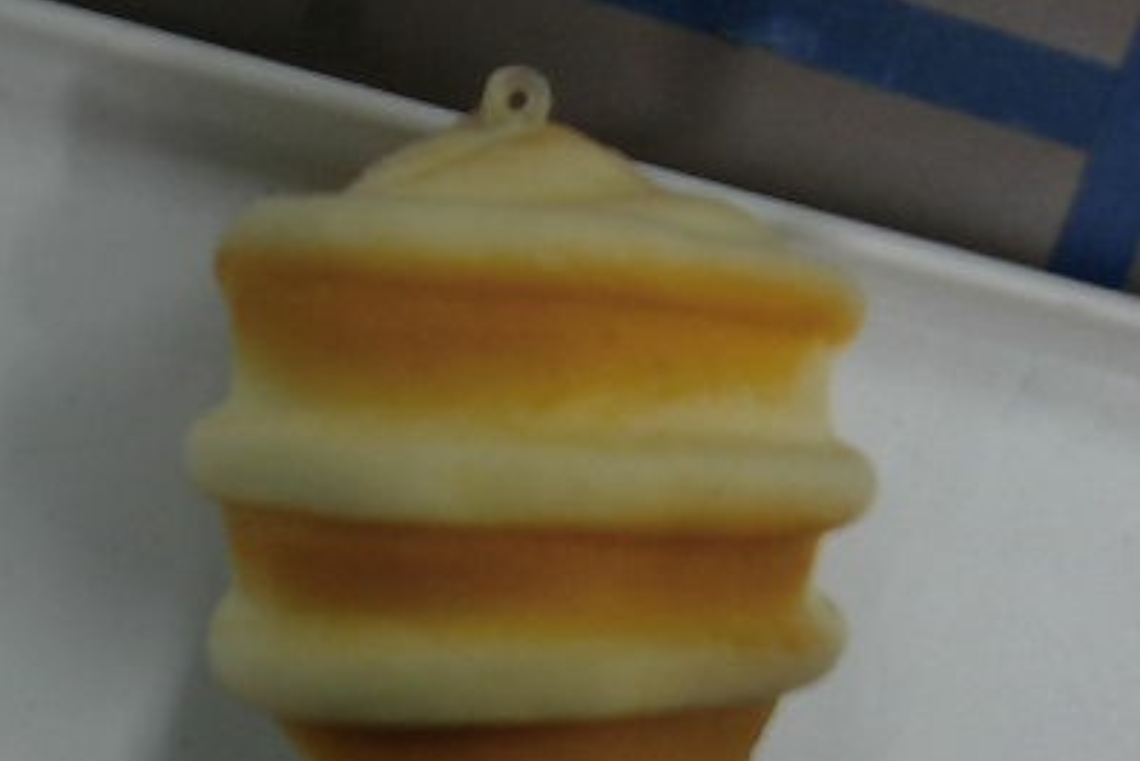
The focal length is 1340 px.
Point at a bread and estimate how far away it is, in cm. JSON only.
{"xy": [526, 541], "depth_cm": 10.7}
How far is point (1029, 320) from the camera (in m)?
0.156
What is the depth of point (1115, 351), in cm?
15.8
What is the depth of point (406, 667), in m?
0.107
